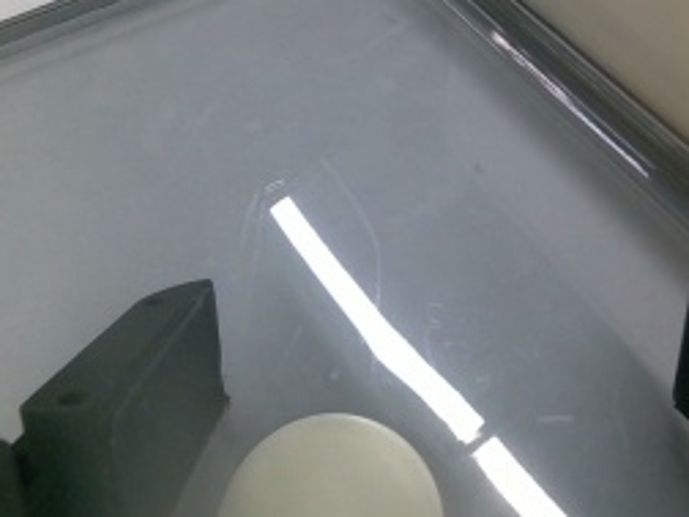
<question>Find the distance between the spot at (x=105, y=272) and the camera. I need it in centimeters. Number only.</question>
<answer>12.5</answer>
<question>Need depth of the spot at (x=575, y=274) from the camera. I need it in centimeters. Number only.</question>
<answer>11.6</answer>
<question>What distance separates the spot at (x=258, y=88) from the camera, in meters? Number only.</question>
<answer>0.149</answer>
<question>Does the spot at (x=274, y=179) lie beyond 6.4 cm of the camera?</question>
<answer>yep</answer>
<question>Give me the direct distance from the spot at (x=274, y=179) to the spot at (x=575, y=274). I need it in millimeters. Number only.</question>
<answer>68</answer>
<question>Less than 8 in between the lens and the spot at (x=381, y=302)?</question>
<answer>yep</answer>
